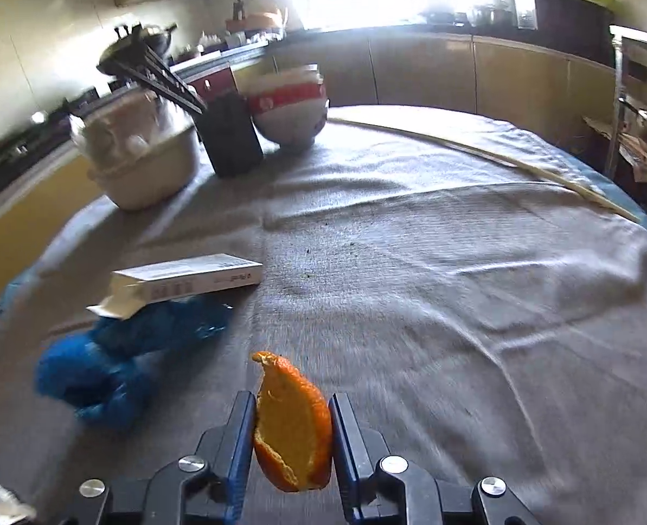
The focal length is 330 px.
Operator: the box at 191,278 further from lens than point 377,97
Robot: No.
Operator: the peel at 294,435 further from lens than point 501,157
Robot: No.
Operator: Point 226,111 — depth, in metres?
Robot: Somewhere near 0.398 metres.
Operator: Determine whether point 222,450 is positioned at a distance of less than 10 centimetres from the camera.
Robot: Yes.
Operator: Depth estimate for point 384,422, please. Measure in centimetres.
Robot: Estimated at 15.6 centimetres.
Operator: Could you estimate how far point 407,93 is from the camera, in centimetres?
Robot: 126.3 centimetres.
